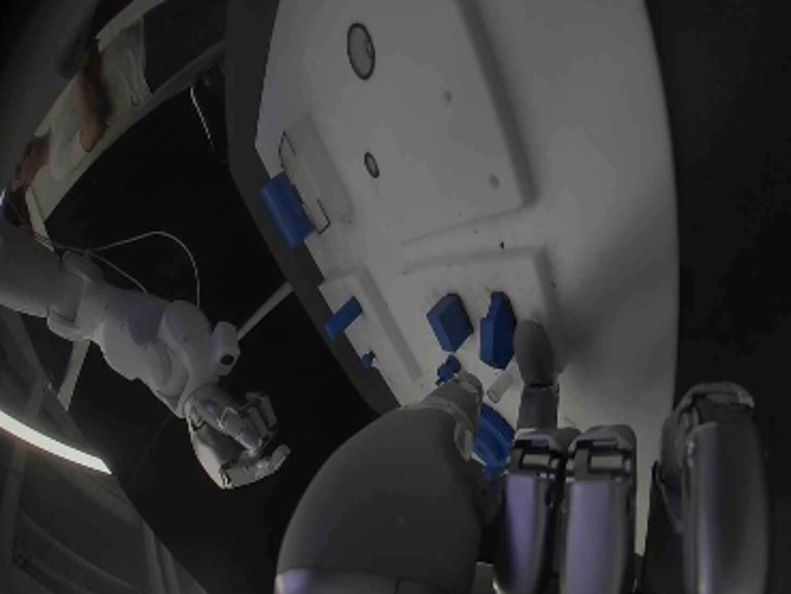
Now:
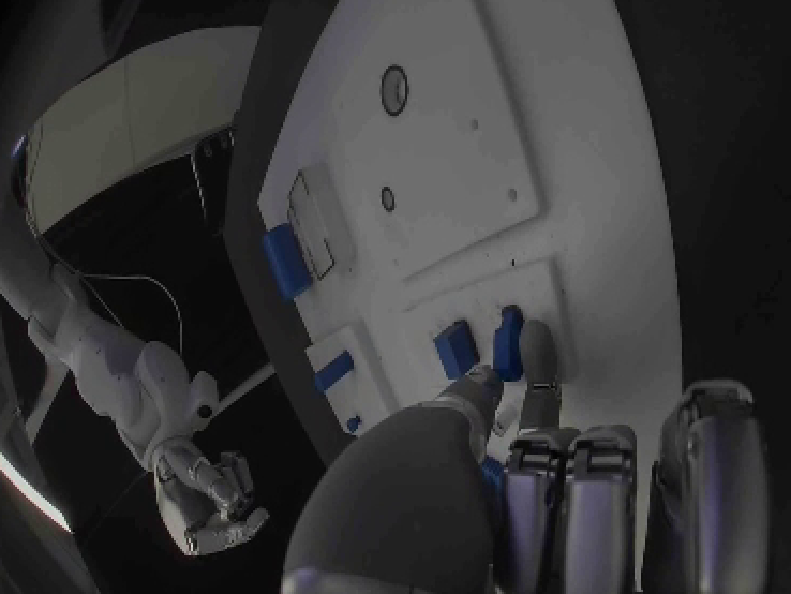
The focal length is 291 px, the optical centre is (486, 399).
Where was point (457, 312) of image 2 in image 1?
[450, 285]
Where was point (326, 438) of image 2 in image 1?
[349, 362]
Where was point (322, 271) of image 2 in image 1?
[320, 228]
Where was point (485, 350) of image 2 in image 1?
[477, 329]
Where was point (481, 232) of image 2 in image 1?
[465, 214]
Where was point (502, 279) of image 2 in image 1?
[491, 263]
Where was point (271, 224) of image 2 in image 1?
[270, 170]
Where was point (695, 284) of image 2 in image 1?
[702, 304]
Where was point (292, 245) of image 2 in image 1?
[292, 194]
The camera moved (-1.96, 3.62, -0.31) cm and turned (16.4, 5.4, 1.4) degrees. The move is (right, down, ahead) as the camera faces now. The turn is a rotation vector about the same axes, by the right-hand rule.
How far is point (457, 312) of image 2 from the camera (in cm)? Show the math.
Match in image 1: (450, 285)
Lens distortion: too large to triangulate
Depth by eye ≈ 16.6 cm
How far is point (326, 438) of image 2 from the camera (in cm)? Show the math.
Match in image 1: (349, 362)
Lens distortion: too large to triangulate
Depth by eye ≈ 55.0 cm
